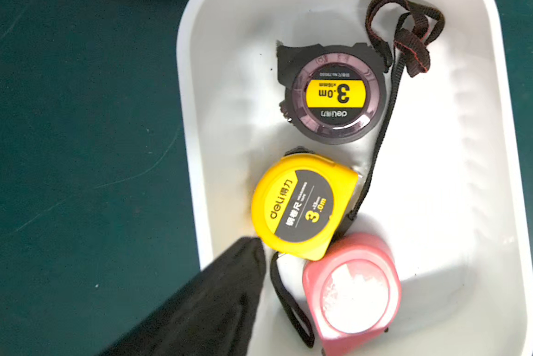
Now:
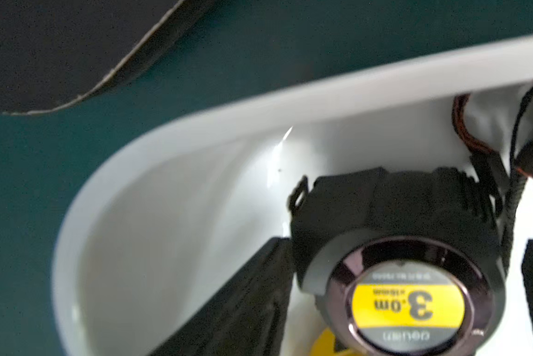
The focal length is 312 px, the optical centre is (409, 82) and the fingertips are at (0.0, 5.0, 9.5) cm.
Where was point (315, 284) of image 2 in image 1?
[287, 83]
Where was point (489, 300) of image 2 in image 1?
[378, 86]
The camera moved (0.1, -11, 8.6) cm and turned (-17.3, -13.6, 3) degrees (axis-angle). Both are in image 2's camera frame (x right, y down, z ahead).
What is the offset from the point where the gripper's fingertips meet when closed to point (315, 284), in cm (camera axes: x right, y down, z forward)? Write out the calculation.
Match in image 1: (287, 83)
Lens distortion: small
Corrected for the turn = (287, 83) rotated by (17.3, 13.6, -3) degrees = (361, -7)
Shift in y = -7 - 284 = -291 px
Pixels from centre = -7 - 82 = -89 px
Depth = (focal length * move down - pixels from centre * move ahead) / shift = (312 * (-11) - (-89) * 8.6) / (-291) = (-3432 - (-765.4)) / (-291) = -2666.6 / (-291) = 9.2 cm
Right of the camera: about -2.7 cm
Down from the camera: about 5.5 cm
Offset = (right, down, depth) - fingertips = (-2.7, 5.5, 9.2) - (0.0, 5.0, 9.5) = (-2.7, 0.5, -0.3) cm
Between the fingers? maybe
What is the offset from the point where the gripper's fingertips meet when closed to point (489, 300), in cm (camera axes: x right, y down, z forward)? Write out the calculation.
Match in image 1: (378, 86)
Lens distortion: small
Corrected for the turn = (378, 86) rotated by (17.3, 13.6, -3) degrees = (451, -12)
Shift in y = -12 - 300 = -312 px
Pixels from centre = -12 - 82 = -94 px
Depth = (focal length * move down - pixels from centre * move ahead) / shift = (312 * (-11) - (-94) * 8.6) / (-312) = (-3432 - (-808.4)) / (-312) = -2623.6 / (-312) = 8.4 cm
Right of the camera: about 2.2 cm
Down from the camera: about 5.5 cm
Offset = (right, down, depth) - fingertips = (2.2, 5.5, 8.4) - (0.0, 5.0, 9.5) = (2.2, 0.5, -1.1) cm
Between the fingers? maybe
